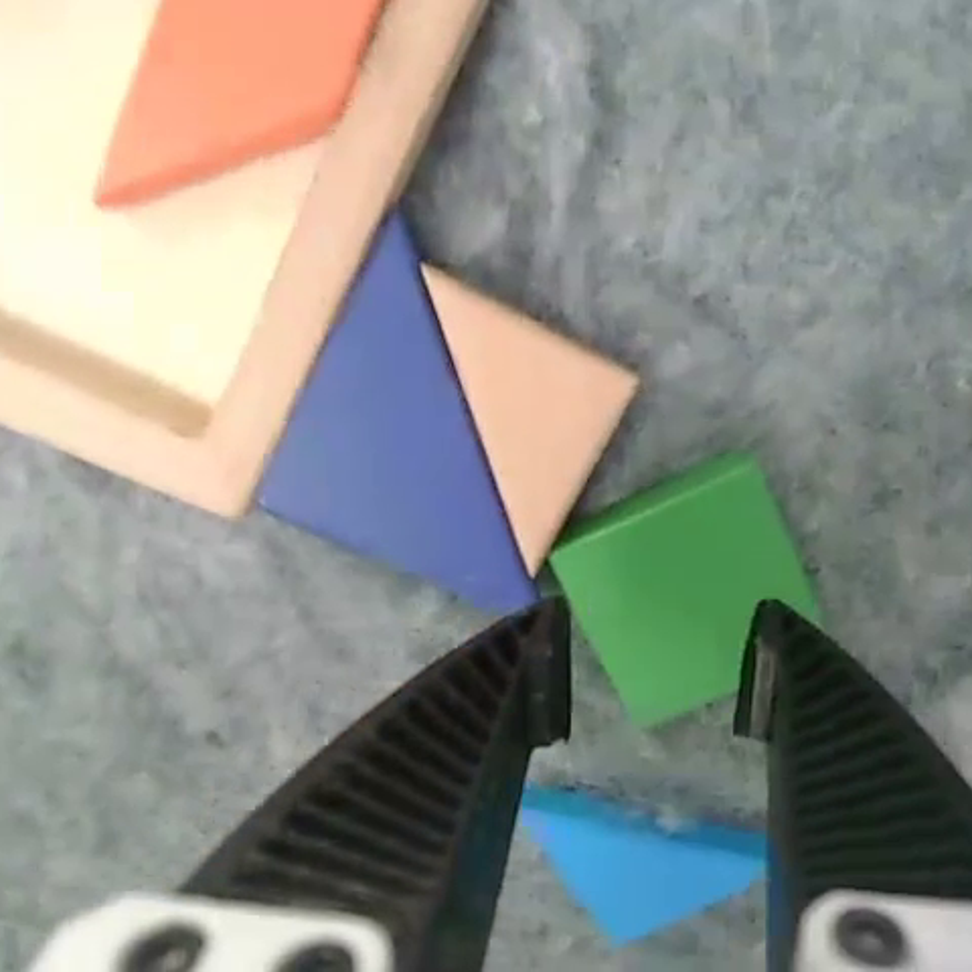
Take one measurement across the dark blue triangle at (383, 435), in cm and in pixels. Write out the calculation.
Actual size ≈ 3.2 cm
Edge pixels: (263, 478), (467, 406)
Apparent size = √((467 − 263)² + (478 − 406)²) = 216 px
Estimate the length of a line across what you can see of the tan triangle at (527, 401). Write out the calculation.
Actual size ≈ 2.3 cm
Edge pixels: (476, 420), (623, 368)
Apparent size = √((623 − 476)² + (420 − 368)²) = 156 px
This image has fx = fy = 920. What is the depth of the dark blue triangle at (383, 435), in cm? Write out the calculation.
Distance = focal length × actual size ÷ apparent size = 920 × 3.2 ÷ 216 = 13.6 cm
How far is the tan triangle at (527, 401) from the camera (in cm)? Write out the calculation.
Distance = focal length × actual size ÷ apparent size = 920 × 2.3 ÷ 156 = 13.6 cm
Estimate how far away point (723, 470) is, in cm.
14.2
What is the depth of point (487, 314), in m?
0.13
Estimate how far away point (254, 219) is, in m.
0.13
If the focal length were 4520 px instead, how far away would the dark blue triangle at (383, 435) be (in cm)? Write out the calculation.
Distance = focal length × actual size ÷ apparent size = 4520 × 3.2 ÷ 216 = 67.0 cm
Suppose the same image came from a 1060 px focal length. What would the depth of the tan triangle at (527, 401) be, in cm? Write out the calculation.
Distance = focal length × actual size ÷ apparent size = 1060 × 2.3 ÷ 156 = 15.6 cm
